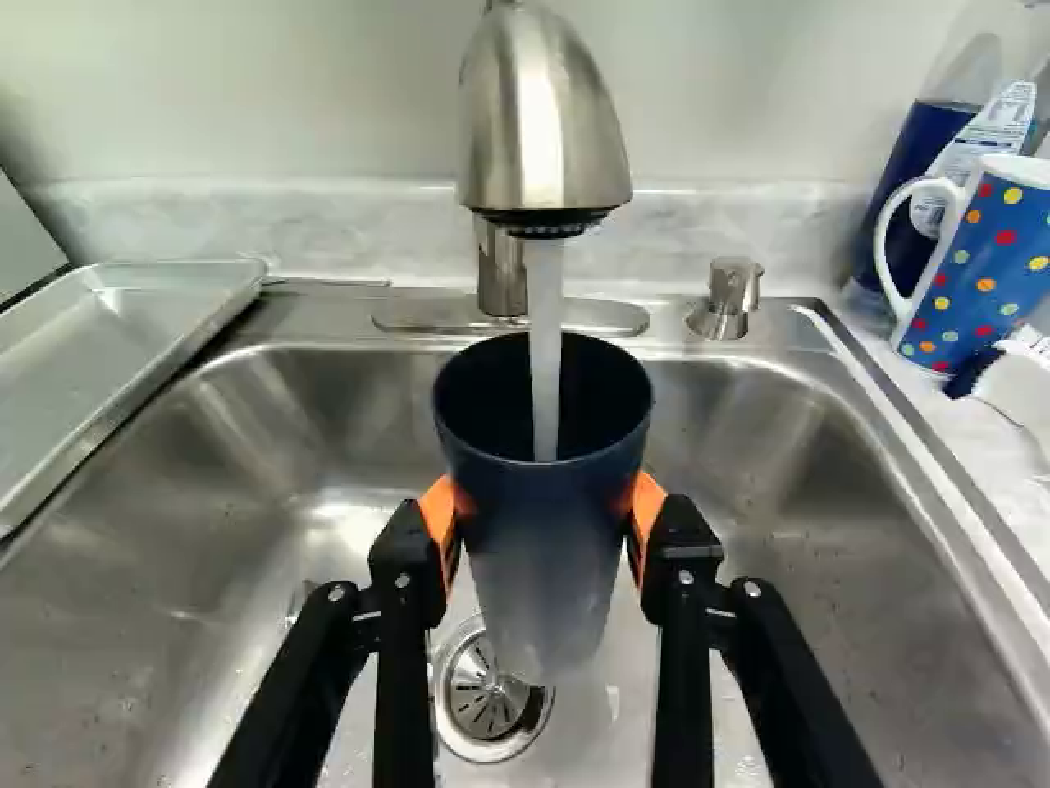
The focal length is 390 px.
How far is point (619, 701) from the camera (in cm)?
34.1
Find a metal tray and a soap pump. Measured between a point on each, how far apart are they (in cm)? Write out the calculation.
Metal tray: pixel (122, 353), depth ≈ 35.0 cm
Soap pump: pixel (724, 301), depth ≈ 33.5 cm
Offset across the image ≈ 54.0 cm
Depth offset = 35.0 - 33.5 = 1.5 cm
Straight-line distance = √(offset across the image² + depth offset²) = √(54.0² + 1.5²) = 54.0 cm
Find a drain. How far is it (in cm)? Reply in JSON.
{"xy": [488, 690], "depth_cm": 35.2}
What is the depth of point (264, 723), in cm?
8.6
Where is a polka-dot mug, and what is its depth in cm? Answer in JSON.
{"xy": [983, 265], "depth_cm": 25.7}
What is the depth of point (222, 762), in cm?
7.9
